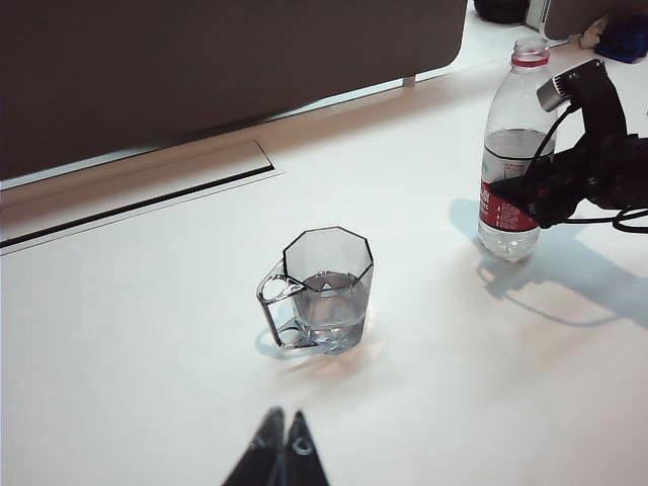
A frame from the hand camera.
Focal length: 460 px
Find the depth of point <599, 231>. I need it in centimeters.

55.2 cm

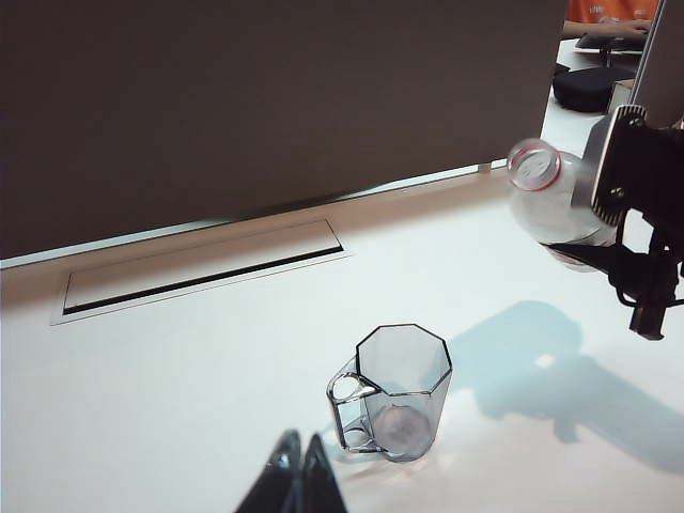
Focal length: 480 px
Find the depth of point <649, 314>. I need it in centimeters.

33.5 cm

